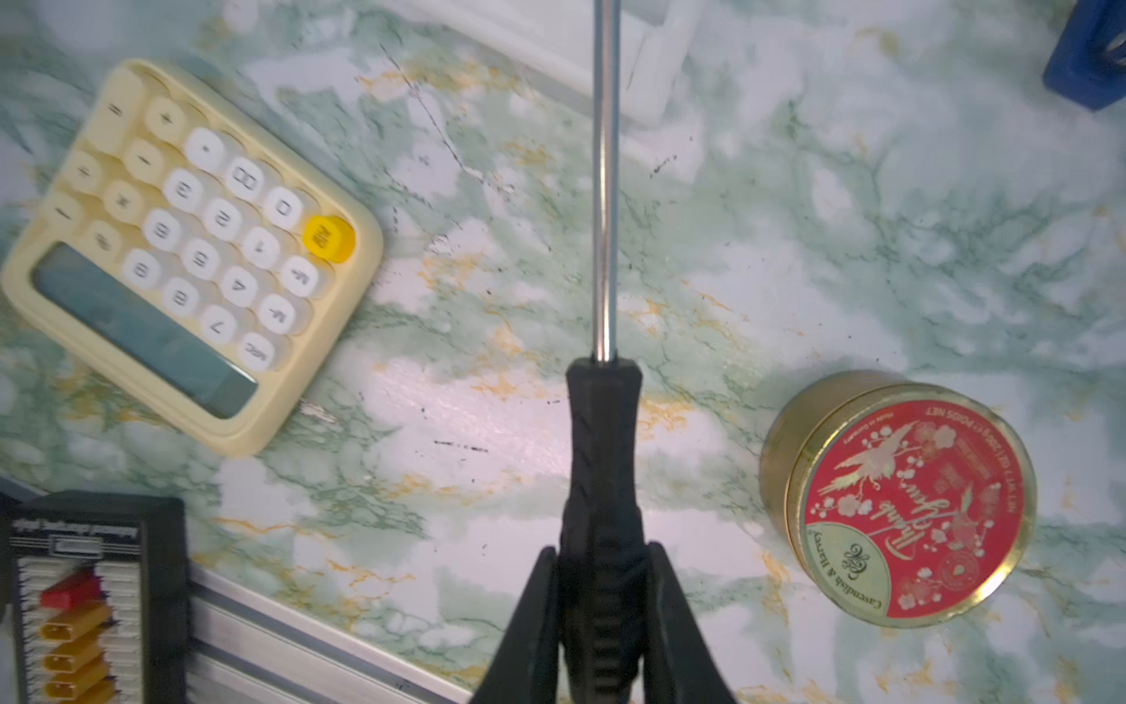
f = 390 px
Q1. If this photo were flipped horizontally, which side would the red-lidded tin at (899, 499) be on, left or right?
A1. left

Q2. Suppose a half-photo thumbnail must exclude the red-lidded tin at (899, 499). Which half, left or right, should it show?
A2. left

